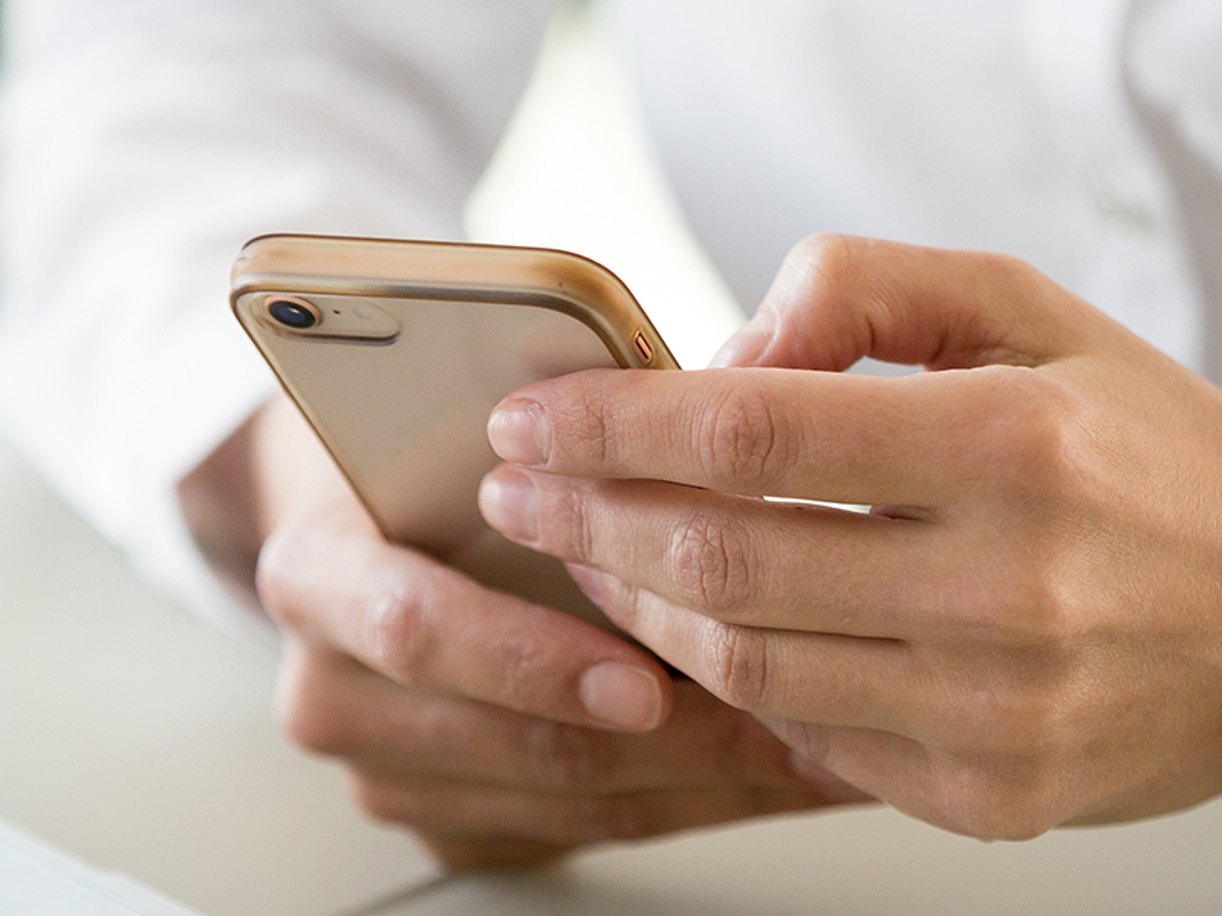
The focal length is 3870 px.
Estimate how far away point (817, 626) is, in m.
0.65
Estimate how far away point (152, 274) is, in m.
0.93
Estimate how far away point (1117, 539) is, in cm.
64.9
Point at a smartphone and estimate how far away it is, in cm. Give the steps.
Position in the image: (435, 372)
Endpoints: (253, 242), (604, 624)
Apparent size = √((604 - 253)² + (624 - 242)²) = 519 px
True size ≈ 8.7 cm
Depth = focal length × true size / apparent size = 3870 × 8.7 / 519 = 64.9 cm
